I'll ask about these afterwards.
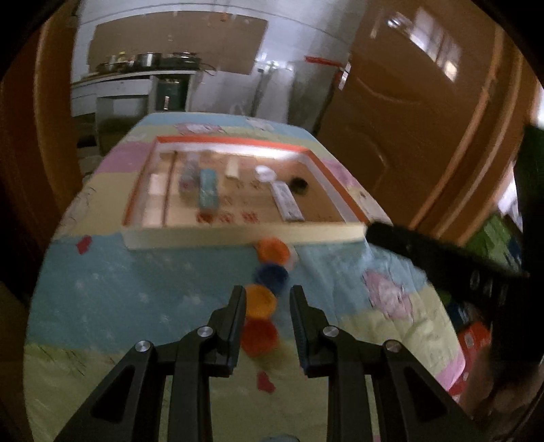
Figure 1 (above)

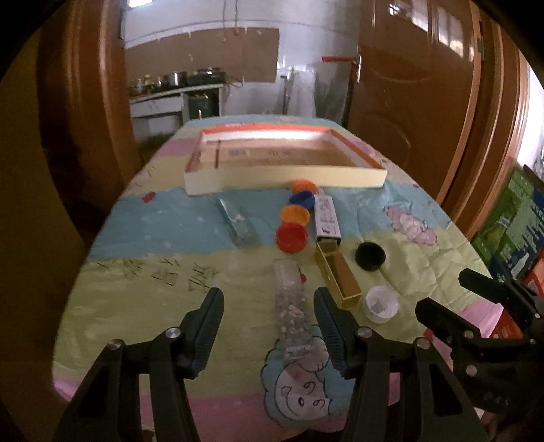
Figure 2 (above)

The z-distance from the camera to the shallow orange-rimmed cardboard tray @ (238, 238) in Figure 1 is 207 mm.
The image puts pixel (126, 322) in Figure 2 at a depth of 127 mm.
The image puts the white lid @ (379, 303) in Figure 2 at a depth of 148 mm.
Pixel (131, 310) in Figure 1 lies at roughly 138 mm from the camera.
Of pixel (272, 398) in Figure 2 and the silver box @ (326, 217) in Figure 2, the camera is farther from the silver box @ (326, 217) in Figure 2.
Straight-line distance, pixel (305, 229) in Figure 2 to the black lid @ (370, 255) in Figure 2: 69 mm.
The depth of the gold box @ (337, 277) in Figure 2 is 159 mm.
